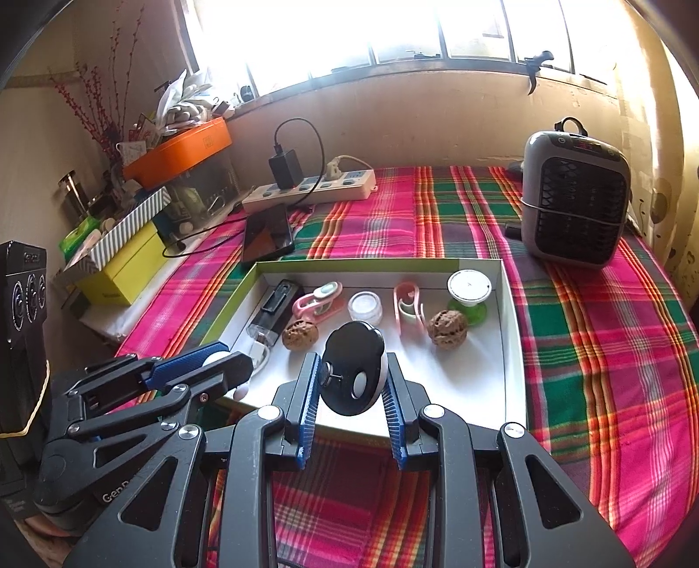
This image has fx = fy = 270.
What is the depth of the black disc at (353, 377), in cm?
11.1
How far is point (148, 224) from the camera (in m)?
0.40
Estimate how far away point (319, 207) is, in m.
0.42
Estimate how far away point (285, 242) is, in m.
0.34
